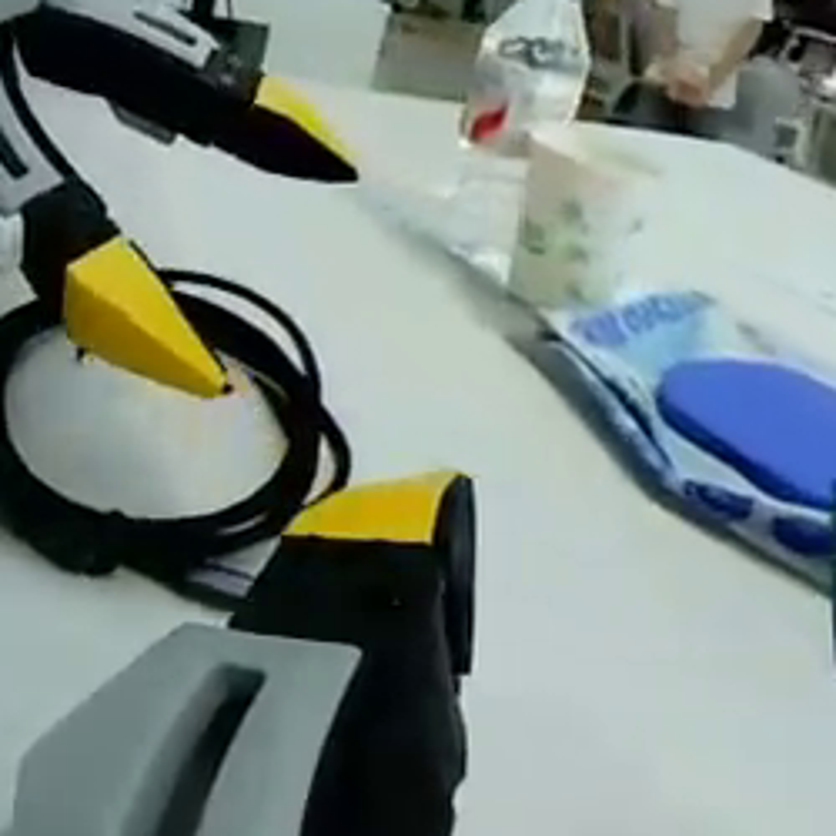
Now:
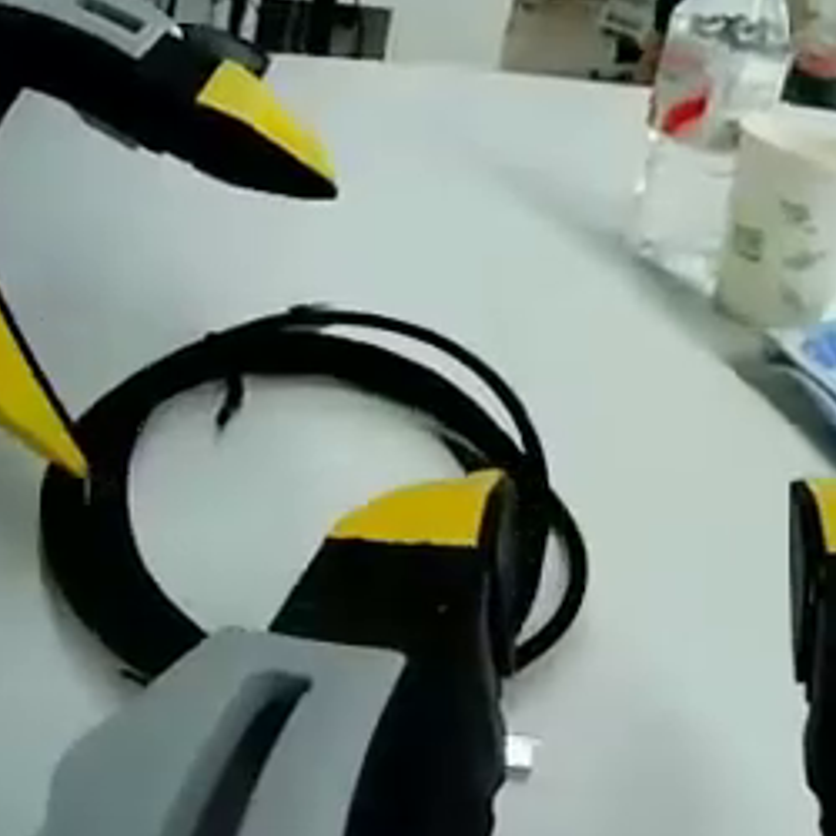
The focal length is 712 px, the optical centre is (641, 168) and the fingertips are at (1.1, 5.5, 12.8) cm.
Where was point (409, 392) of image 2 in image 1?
[229, 341]
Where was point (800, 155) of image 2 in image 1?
[576, 160]
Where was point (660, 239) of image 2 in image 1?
[467, 236]
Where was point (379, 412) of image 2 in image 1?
[209, 357]
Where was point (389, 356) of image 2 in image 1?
[217, 309]
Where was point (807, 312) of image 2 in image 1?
[588, 302]
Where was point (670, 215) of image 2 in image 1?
[474, 214]
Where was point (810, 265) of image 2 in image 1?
[587, 260]
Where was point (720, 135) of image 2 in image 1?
[514, 144]
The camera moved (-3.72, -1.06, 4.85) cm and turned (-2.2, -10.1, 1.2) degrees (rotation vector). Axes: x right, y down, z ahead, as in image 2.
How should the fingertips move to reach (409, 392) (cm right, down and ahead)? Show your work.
Match in image 1: (229, 341)
Lens distortion: too large to triangulate
Estimated depth ≈ 19.6 cm
Right of the camera ≈ -6.9 cm
Down from the camera ≈ 6.7 cm
From the fingertips = (right, down, depth) - fingertips = (-6.9, 6.7, 19.6) - (1.1, 5.5, 12.8) = (-8.0, 1.2, 6.8) cm
If I closed now, would that point be between the fingertips? no
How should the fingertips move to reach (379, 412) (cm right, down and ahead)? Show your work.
Match in image 1: (209, 357)
Lens distortion: too large to triangulate
Estimated depth ≈ 19.4 cm
Right of the camera ≈ -7.9 cm
Down from the camera ≈ 7.3 cm
From the fingertips = (right, down, depth) - fingertips = (-7.9, 7.3, 19.4) - (1.1, 5.5, 12.8) = (-9.0, 1.8, 6.6) cm
If I closed now, would that point be between the fingertips? no
